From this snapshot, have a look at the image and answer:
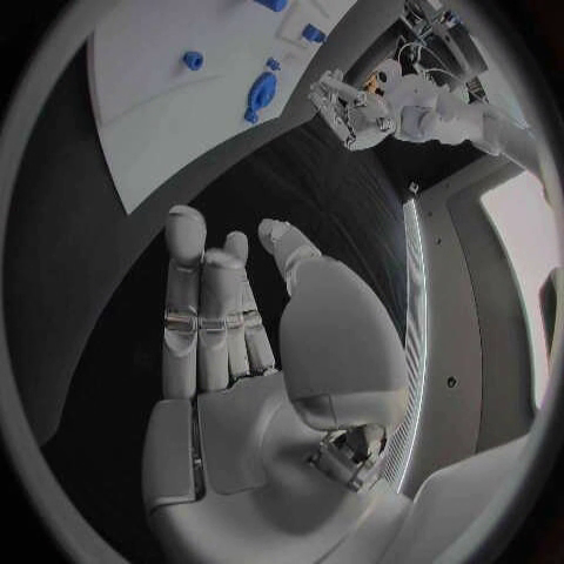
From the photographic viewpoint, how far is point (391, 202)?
187.6 cm

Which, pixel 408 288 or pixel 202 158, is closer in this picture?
pixel 202 158

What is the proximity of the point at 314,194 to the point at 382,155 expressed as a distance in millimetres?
2455

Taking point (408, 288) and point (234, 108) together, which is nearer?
point (234, 108)

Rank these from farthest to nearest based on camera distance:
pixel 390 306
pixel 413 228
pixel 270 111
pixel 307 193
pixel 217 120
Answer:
pixel 413 228 → pixel 390 306 → pixel 307 193 → pixel 270 111 → pixel 217 120

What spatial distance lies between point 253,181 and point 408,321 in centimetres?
170.5

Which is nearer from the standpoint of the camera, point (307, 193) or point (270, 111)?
point (270, 111)

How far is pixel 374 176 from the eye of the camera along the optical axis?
1.682m

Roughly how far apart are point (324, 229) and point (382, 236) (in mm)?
907

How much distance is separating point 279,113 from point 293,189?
0.523 m

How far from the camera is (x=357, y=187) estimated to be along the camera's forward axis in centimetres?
129.8

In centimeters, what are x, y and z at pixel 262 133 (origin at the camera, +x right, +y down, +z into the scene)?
(-3.9, -31.2, 34.7)

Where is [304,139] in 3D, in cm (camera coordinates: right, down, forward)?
(20.9, -87.6, 102.1)

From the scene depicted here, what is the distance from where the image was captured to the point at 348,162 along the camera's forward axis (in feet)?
4.372

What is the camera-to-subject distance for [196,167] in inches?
8.89

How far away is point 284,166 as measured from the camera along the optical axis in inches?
32.94

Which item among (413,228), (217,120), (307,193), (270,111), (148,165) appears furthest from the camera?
(413,228)

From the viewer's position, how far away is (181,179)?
0.210 meters

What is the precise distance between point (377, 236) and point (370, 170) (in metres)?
0.940

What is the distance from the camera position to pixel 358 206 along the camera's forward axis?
1.208 meters

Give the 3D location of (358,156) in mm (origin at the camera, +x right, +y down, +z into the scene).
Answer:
(994, -1223, 1562)

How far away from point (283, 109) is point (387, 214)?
1.864m

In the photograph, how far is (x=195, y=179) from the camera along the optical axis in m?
0.248
